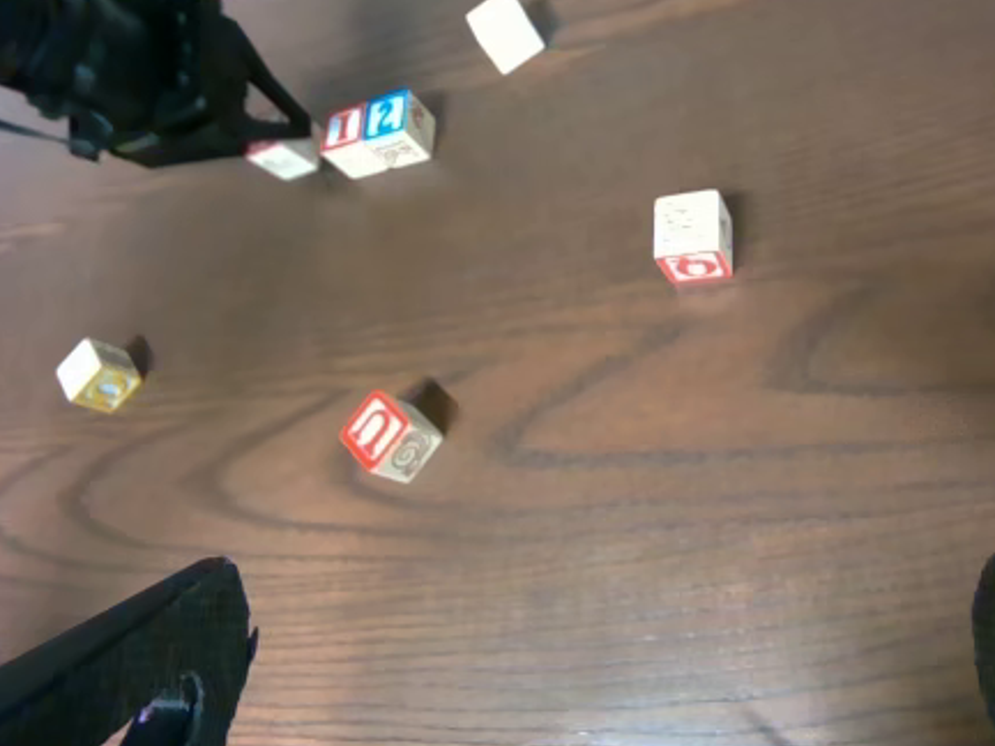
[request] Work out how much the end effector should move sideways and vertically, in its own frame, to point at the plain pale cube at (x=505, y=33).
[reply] 57 mm to the left, 54 mm up
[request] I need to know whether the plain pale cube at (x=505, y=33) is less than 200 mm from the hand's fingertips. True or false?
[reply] False
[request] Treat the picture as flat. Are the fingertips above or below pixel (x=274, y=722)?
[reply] Above
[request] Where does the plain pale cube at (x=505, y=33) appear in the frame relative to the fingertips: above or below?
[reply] Above
